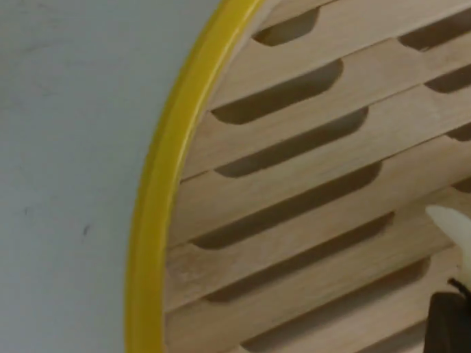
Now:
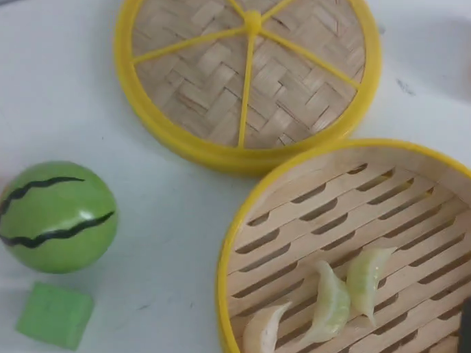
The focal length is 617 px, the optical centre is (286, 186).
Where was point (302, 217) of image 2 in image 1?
[407, 38]
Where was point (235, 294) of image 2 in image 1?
[201, 238]
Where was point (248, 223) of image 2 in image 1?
[259, 34]
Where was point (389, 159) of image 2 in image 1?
out of view
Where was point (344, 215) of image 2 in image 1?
out of view
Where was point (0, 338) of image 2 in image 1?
out of view
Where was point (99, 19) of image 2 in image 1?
out of view
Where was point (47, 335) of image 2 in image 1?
out of view
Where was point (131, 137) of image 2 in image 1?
out of view
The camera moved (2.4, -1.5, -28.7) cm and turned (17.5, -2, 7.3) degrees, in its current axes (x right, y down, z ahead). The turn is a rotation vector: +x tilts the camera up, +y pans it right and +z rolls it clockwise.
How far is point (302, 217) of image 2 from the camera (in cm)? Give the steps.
In image 1: (407, 38)
Lens distortion: small
With the camera's turn undone = (407, 38) rotated by (-17.5, 2, -7.3) degrees = (418, 213)
Disparity in x = 418 − 302 = 116 px
Pixels from centre = 418 − 286 = 132 px
Depth = (focal length × move right − pixels from centre × move ahead) ÷ disparity = (617 × 2.4 − 132 × (-28.7)) ÷ 116 = (1480.8 − (-3788.4)) ÷ 116 = 5269.2 ÷ 116 = 45.4 cm
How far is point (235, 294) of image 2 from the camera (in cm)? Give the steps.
In image 1: (201, 238)
Lens distortion: small
With the camera's turn undone = (201, 238) rotated by (-17.5, 2, -7.3) degrees = (238, 448)
Disparity in y = 448 − 294 = 154 px
Pixels from centre = 448 − 186 = 262 px
Depth = (focal length × move down − pixels from centre × move ahead) ÷ disparity = (617 × (-1.5) − 262 × (-28.7)) ÷ 154 = (-925.5 − (-7519.4)) ÷ 154 = 6593.9 ÷ 154 = 42.8 cm
